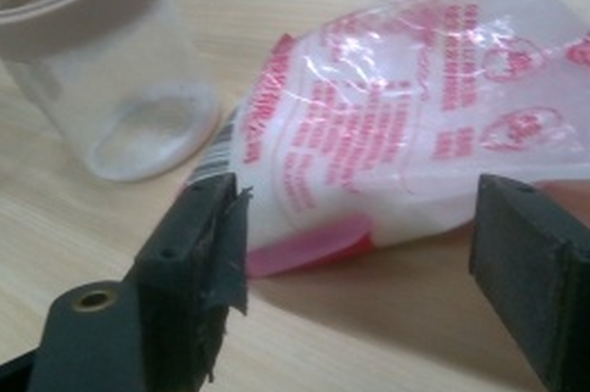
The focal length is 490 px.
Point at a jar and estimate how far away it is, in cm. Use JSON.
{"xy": [99, 59], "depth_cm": 19.8}
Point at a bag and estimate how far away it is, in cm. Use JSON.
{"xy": [510, 97], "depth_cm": 14.4}
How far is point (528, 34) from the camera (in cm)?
15.4
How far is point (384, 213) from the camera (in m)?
0.140
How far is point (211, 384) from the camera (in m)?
0.162
